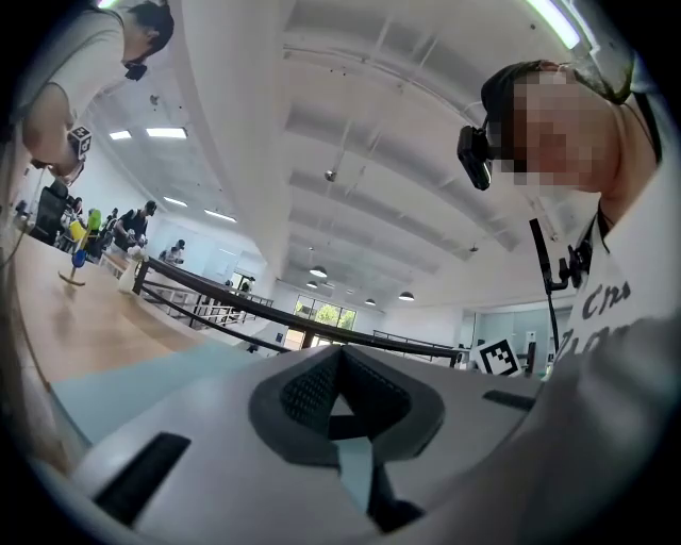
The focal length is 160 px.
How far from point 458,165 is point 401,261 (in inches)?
134.57

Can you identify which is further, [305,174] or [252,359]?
[305,174]

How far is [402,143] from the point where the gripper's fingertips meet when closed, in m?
2.84

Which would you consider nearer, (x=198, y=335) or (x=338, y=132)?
(x=198, y=335)

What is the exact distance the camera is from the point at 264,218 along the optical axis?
3.18 m

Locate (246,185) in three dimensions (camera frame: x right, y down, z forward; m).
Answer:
(-1.369, -1.221, 1.988)

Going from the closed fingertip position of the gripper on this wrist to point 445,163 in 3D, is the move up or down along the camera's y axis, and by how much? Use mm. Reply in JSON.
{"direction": "up", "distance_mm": 1730}

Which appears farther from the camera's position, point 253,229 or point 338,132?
point 253,229

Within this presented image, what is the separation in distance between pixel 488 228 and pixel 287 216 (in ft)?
16.92

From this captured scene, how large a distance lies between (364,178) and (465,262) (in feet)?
13.49

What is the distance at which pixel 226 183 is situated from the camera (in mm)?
1607

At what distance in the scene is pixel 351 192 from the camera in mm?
3302

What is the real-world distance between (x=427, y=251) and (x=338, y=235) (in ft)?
9.00

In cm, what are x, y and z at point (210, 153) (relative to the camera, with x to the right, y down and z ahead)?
(-131.4, -117.0, 113.9)

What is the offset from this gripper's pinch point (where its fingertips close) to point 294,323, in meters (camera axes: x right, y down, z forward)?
(-0.295, 0.277, 0.835)

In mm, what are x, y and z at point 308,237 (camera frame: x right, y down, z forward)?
(-1129, -1103, 5452)

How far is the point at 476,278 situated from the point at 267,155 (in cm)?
590.6

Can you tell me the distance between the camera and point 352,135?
6.754ft

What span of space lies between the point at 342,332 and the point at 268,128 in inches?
103.88

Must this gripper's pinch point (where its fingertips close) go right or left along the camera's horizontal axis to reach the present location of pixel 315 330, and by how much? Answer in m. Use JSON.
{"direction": "left", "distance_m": 0.167}

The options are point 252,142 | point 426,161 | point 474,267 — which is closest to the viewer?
point 252,142

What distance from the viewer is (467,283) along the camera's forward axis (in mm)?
4212

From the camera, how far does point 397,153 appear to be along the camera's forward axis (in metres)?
2.16

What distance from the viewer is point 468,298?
405.6 centimetres

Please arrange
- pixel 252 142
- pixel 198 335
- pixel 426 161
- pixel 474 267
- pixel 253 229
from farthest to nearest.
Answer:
1. pixel 474 267
2. pixel 253 229
3. pixel 426 161
4. pixel 252 142
5. pixel 198 335

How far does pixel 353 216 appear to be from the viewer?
160.67 inches

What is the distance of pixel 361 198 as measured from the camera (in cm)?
344.4
